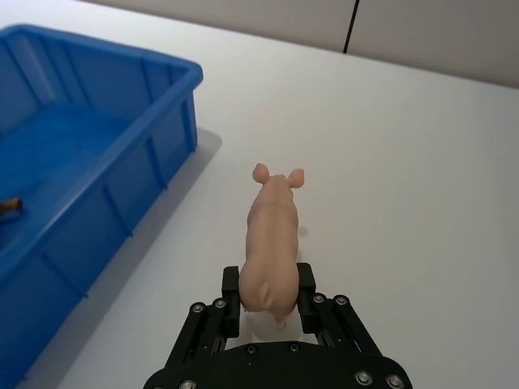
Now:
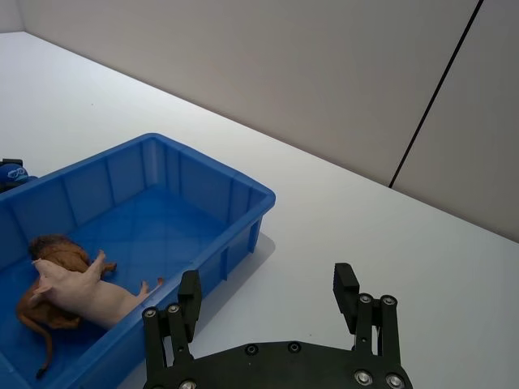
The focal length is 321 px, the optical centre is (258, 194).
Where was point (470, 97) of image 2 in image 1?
out of view
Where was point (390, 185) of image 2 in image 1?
[344, 51]
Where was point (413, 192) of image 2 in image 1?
[371, 54]
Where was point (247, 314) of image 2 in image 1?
[201, 220]
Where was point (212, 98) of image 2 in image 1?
out of view
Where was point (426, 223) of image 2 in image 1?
[390, 83]
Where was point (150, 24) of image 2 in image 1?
out of view
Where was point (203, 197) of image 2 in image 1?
[116, 100]
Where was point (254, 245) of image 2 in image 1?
[194, 141]
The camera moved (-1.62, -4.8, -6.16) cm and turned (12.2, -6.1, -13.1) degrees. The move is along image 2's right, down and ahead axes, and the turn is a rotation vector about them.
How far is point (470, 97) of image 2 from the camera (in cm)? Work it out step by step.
Same point in image 1: out of view, so can't triangulate
Depth: about 38.3 cm
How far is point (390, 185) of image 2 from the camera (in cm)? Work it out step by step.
Same point in image 1: (344, 51)
Lens distortion: small
Without the rotation = (344, 51) rotated by (-12.2, 6.1, 13.1) degrees = (397, 148)
Disparity in y = 148 - 185 = -37 px
Pixels from centre = 148 - 194 = -46 px
Depth = (focal length * move down - pixels from centre * move ahead) / disparity = (321 * (-4.8) - (-46) * (-6.16)) / (-37) = (-1540.8 - 283.36) / (-37) = -1824.16 / (-37) = 49.3 cm
